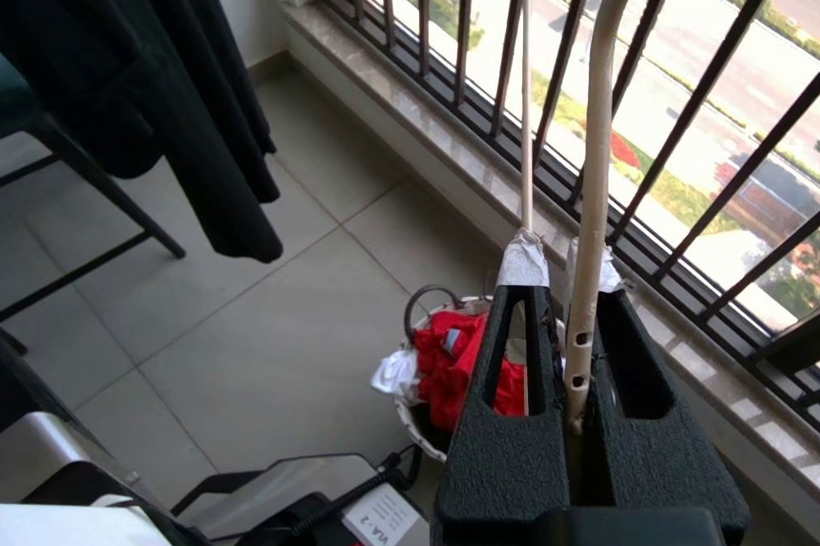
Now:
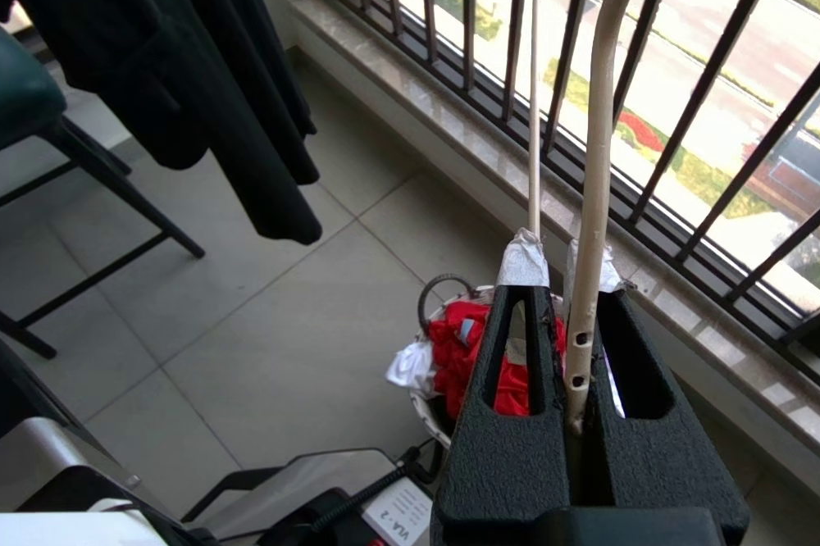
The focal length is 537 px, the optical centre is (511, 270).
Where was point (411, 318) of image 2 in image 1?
[396, 326]
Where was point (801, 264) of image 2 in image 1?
[768, 282]
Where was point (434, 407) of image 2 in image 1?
[416, 415]
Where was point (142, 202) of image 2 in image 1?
[124, 199]
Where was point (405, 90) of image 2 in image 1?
[395, 101]
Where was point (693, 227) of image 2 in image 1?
[670, 246]
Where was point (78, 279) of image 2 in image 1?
[52, 275]
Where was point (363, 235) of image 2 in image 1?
[347, 242]
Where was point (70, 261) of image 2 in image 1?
[46, 258]
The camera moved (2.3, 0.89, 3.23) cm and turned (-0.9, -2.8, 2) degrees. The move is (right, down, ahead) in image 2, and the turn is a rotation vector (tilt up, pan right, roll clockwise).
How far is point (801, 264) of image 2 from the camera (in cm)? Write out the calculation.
Match in image 1: (768, 282)
Lens distortion: small
Without the rotation = (768, 282) rotated by (0.9, 2.8, -2) degrees = (801, 264)
Parallax in x = 801 - 801 = 0 px, too small to triangulate
Estimated depth: about 95.4 cm
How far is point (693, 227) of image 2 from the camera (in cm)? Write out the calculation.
Match in image 1: (670, 246)
Lens distortion: small
Without the rotation = (670, 246) rotated by (0.9, 2.8, -2) degrees = (698, 231)
Parallax in x = 698 - 693 = 5 px, too small to triangulate
Estimated depth: about 107.2 cm
